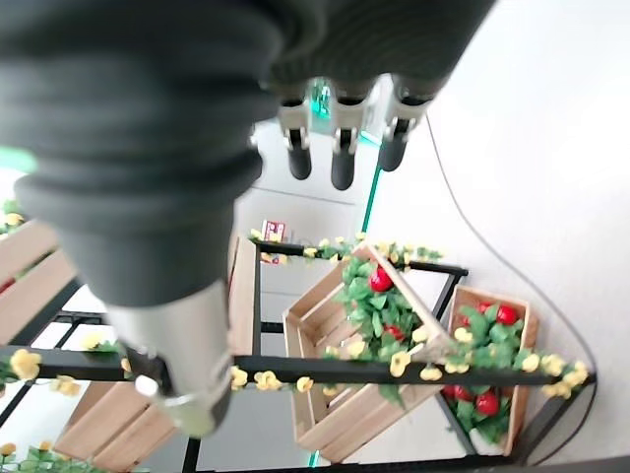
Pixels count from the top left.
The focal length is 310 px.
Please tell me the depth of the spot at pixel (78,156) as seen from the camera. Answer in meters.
0.049
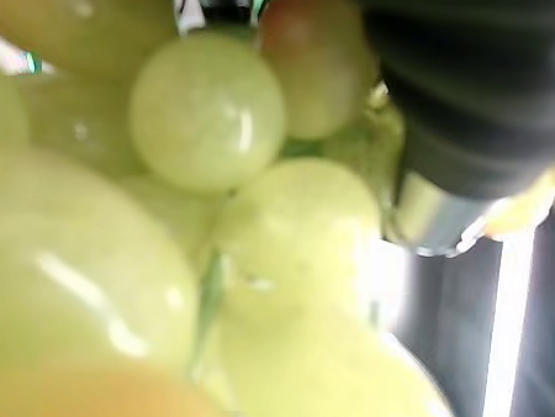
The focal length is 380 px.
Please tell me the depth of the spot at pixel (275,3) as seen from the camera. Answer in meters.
0.069
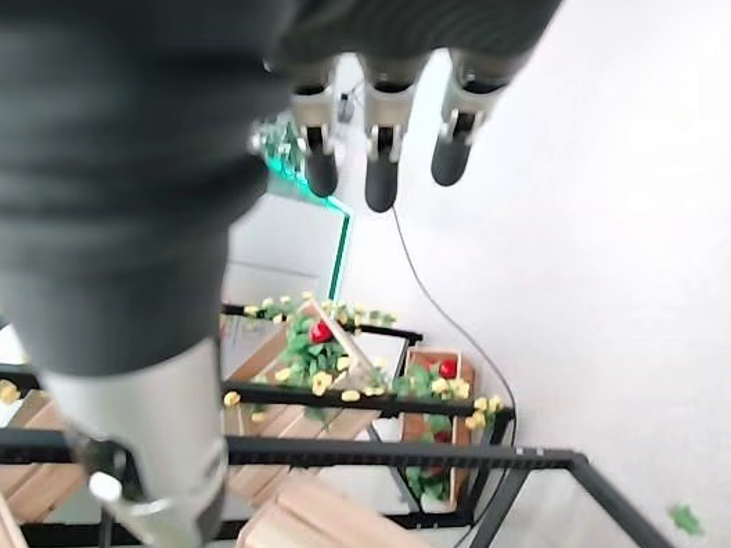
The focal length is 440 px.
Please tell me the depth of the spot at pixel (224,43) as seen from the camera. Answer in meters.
0.050
